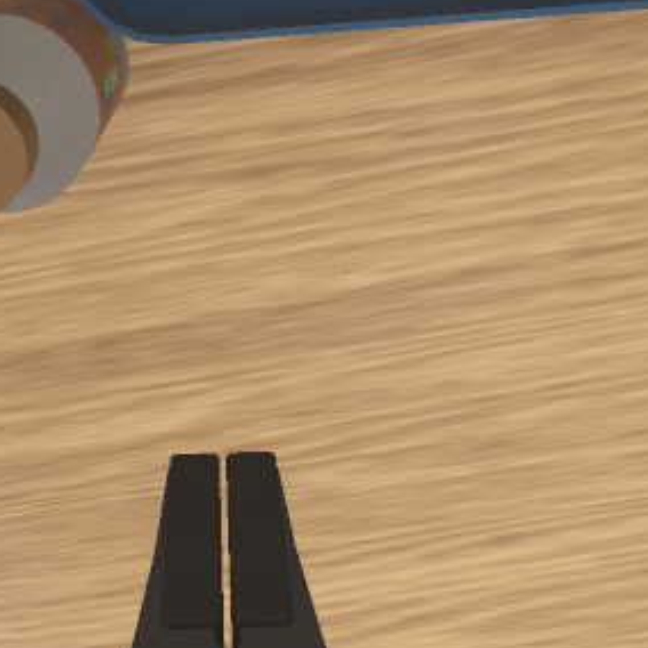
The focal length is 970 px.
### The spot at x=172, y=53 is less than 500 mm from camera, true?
Yes

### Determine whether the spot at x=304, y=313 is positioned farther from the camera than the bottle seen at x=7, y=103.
Yes

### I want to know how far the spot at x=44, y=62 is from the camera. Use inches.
About 8.8 in

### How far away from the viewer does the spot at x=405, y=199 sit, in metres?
About 0.326 m

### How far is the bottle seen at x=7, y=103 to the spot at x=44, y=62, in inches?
About 0.9 in

